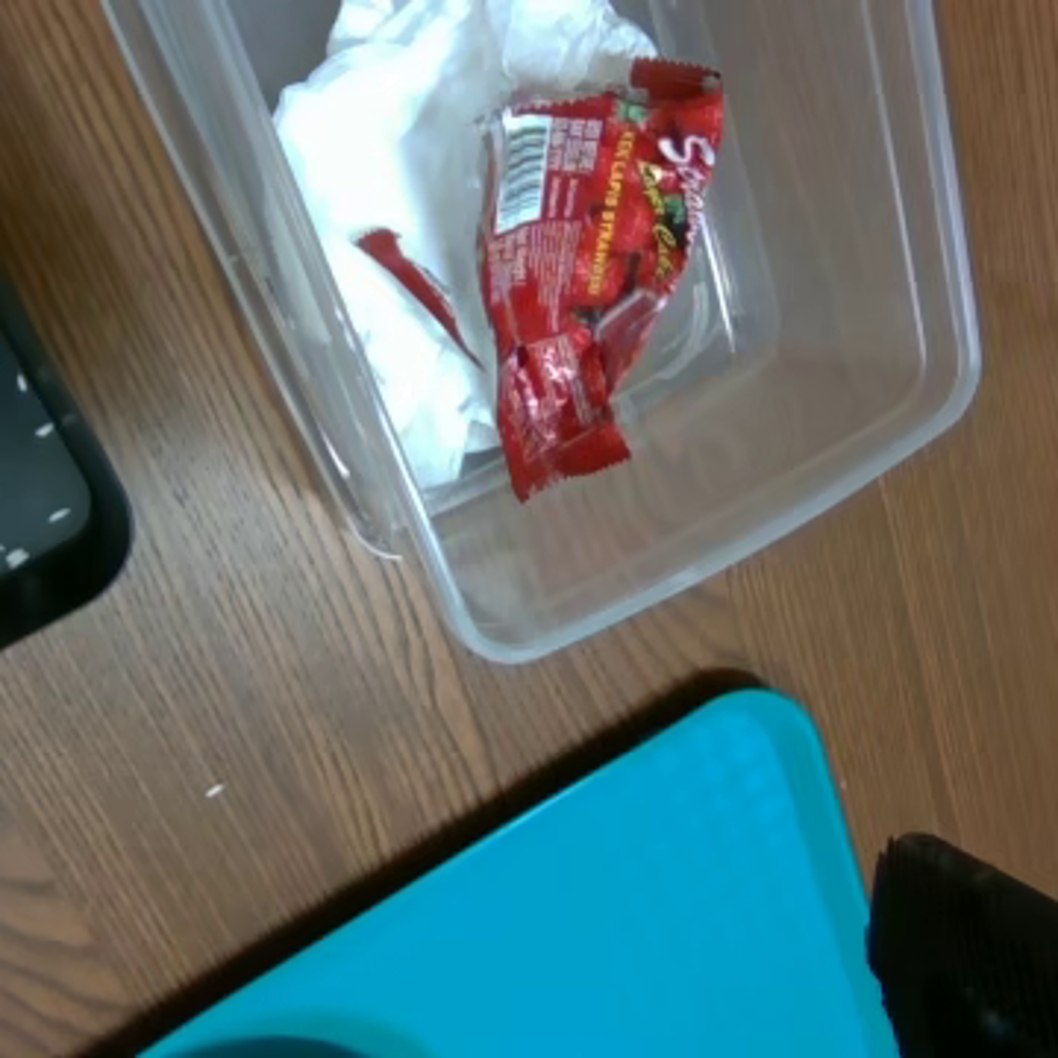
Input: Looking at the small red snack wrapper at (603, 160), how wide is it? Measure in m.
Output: 0.060
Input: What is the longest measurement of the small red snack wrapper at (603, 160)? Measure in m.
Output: 0.112
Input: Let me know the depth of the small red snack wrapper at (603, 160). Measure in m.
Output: 0.267
